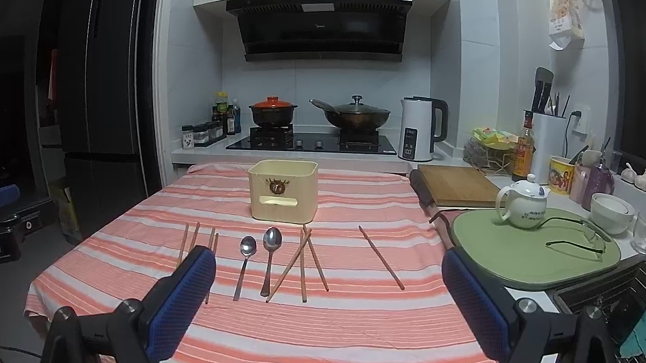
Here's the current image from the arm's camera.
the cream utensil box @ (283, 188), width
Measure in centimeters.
17.0 centimeters
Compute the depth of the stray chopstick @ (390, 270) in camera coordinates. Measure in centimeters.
48.7 centimeters
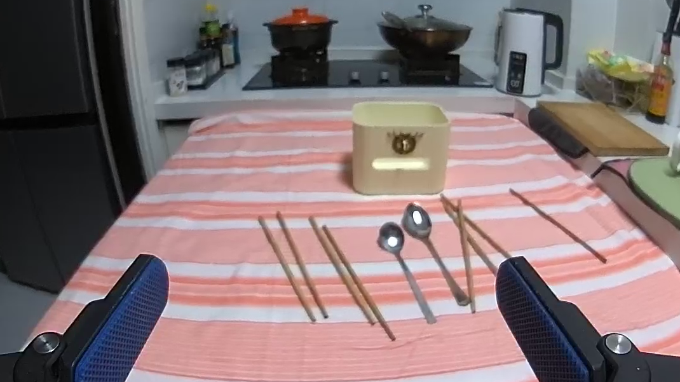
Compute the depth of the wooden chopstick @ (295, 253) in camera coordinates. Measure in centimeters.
52.2 centimeters
